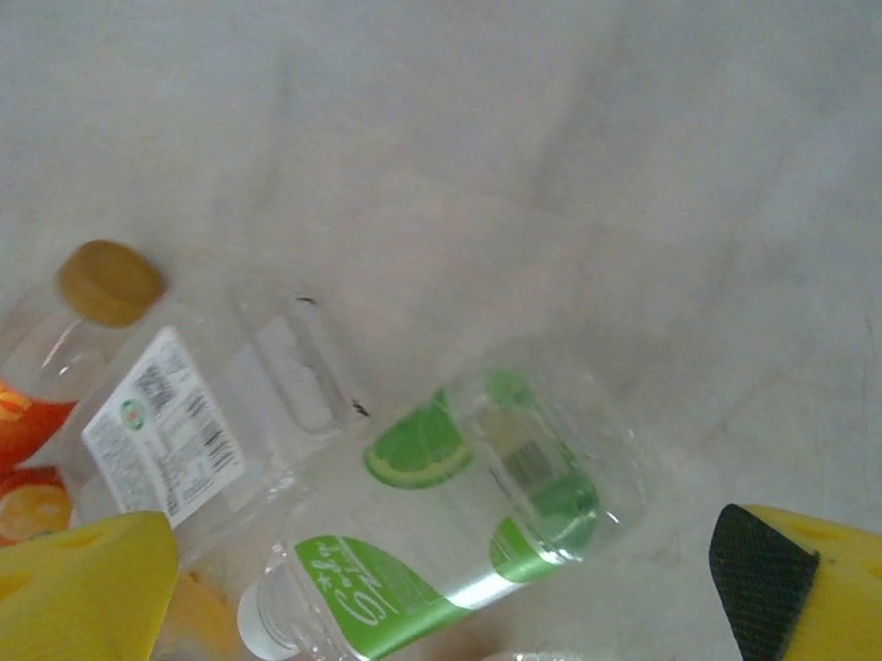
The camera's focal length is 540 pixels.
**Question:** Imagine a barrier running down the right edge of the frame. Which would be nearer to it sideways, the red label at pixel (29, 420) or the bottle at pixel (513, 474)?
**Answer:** the bottle

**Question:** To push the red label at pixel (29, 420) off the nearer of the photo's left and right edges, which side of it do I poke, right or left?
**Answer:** right

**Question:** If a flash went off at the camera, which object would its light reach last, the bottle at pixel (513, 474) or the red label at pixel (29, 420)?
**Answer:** the red label

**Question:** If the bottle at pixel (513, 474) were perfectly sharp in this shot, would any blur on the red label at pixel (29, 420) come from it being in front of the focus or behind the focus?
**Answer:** behind the focus

